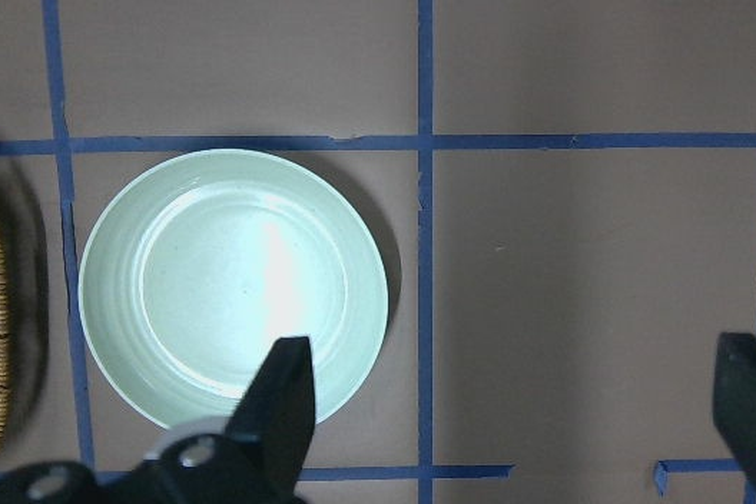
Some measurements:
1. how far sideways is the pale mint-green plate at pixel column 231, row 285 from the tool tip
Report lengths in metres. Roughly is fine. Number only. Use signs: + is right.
-0.18
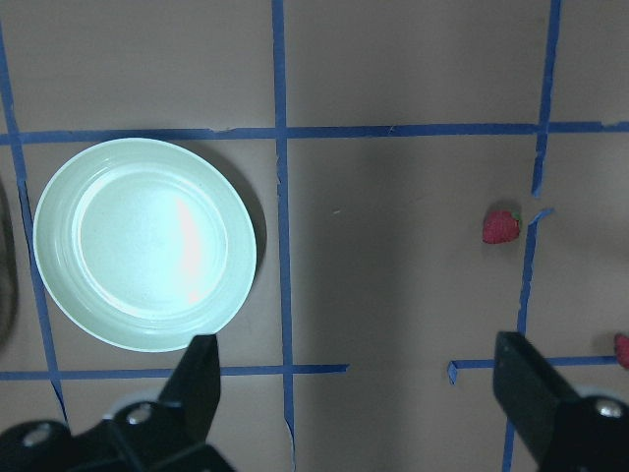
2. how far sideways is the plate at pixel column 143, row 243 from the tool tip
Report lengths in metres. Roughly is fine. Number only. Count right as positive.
-0.19
